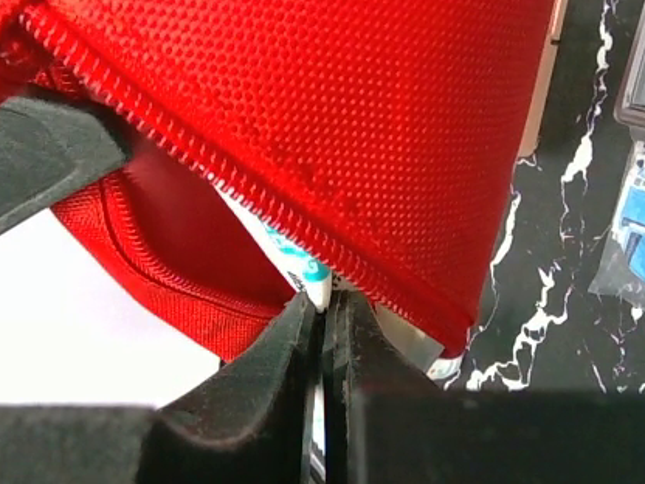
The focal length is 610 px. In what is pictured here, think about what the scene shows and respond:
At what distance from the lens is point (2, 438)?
0.033 metres

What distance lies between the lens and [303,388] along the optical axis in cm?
10.1

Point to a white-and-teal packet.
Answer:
(300, 261)

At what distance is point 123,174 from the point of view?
14.7 cm

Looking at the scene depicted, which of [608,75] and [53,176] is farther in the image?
[608,75]

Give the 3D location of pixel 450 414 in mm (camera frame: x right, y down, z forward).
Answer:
(7, 10, 34)

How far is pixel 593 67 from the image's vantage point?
0.309m

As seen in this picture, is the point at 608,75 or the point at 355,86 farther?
the point at 608,75

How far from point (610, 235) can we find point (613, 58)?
90 millimetres

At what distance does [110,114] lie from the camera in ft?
0.441

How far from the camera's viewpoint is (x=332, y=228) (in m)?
0.087

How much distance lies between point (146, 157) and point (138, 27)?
71mm

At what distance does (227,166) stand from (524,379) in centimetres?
32.4

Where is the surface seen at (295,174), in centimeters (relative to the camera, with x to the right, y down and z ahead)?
(-0.4, -0.9, 8.4)

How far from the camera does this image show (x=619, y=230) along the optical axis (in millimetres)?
289

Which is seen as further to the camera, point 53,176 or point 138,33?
point 53,176

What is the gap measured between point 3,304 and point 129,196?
55.3 cm

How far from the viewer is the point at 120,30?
77 mm
